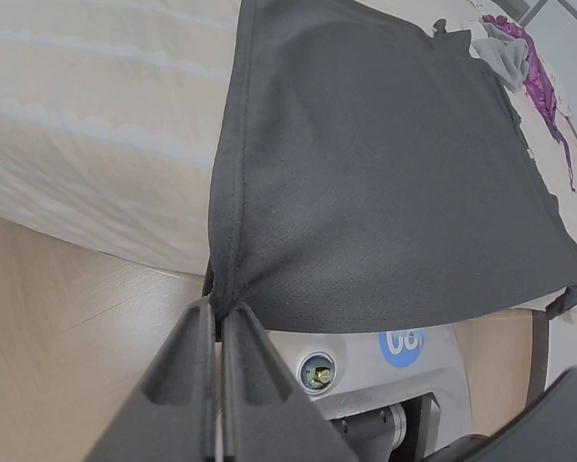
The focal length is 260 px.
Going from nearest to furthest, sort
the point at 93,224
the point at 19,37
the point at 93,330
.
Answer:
1. the point at 19,37
2. the point at 93,224
3. the point at 93,330

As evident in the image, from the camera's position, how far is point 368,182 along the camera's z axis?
7.84 inches

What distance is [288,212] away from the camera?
162mm

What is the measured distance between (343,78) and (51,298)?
63.9cm

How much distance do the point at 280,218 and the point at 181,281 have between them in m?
0.445

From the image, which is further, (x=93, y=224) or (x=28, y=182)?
(x=93, y=224)

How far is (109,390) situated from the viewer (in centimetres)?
41.0

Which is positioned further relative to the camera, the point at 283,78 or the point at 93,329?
the point at 93,329

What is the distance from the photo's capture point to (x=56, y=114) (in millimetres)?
127

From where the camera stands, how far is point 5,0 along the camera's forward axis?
0.312 feet

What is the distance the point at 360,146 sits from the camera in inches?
8.24

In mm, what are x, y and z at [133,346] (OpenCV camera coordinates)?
(-297, 250, 456)

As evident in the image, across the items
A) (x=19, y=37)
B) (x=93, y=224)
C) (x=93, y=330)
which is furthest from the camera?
(x=93, y=330)

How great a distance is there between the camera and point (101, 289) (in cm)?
44.8

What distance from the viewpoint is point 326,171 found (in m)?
0.184

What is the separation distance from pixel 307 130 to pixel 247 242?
0.329 feet

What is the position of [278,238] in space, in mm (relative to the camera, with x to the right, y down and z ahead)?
(-6, 5, 156)

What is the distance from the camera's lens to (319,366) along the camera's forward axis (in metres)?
0.318

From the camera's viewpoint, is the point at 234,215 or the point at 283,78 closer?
the point at 234,215

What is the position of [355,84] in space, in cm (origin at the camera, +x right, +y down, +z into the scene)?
(7.5, -14.4, 24.1)

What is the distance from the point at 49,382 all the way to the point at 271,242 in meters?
0.584

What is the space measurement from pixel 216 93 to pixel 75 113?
11.2 centimetres

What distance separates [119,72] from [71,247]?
463 millimetres
